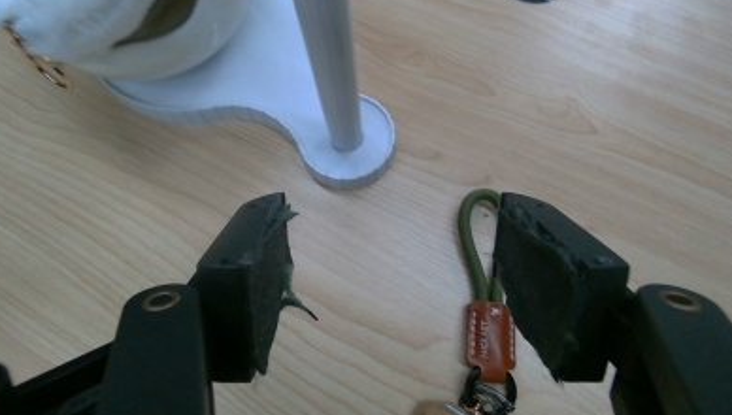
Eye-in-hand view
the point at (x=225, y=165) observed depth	26cm.
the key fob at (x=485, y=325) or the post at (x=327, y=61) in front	The post.
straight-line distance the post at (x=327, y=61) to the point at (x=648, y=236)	21cm.
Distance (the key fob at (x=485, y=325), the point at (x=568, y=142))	13cm.
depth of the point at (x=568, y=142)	26cm.
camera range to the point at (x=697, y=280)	23cm.
